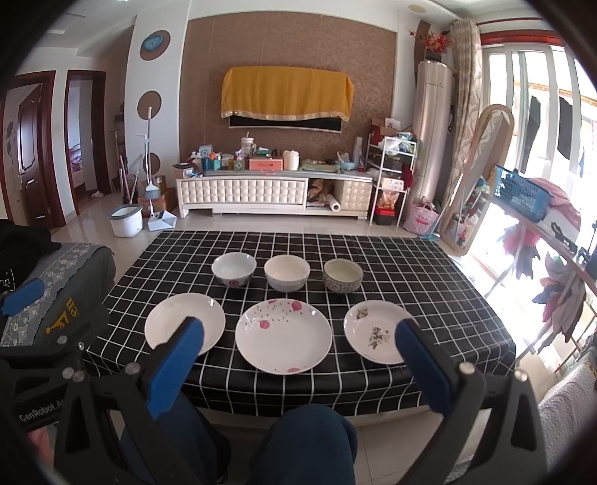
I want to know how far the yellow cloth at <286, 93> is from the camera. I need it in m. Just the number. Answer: 1.62
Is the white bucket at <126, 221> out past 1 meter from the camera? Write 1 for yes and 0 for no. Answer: 1
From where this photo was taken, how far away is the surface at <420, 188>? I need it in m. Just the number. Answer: 1.85
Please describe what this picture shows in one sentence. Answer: The picture shows a living room in which bowls and plates are arranged on a cloth-covered table, with gripper arms in the foreground and a long white cabinet against the far wall.
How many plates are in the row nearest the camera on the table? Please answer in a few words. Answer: Three plates
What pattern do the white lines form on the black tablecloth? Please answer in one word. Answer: Grid
